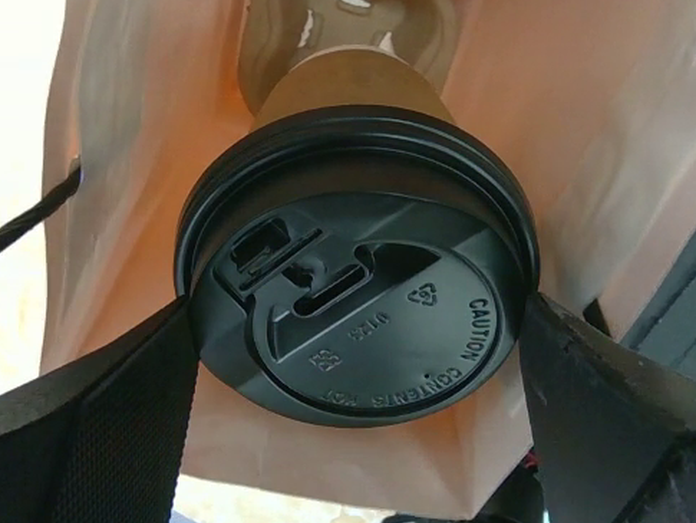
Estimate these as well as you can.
Of the pair the spot at (689, 467) and the spot at (267, 349), the one farther out is the spot at (267, 349).
In camera coordinates, the spot at (378, 423) has a depth of 165 mm.
Looking through the camera, the lidded cup at pixel (358, 299) is about 141 mm away.
The distance from the camera to the spot at (685, 312) comes out to 381 mm.
The distance between the lens and the spot at (30, 408) is 82 mm.
Relative to the camera, the spot at (593, 357) sits at a depth of 102 mm.
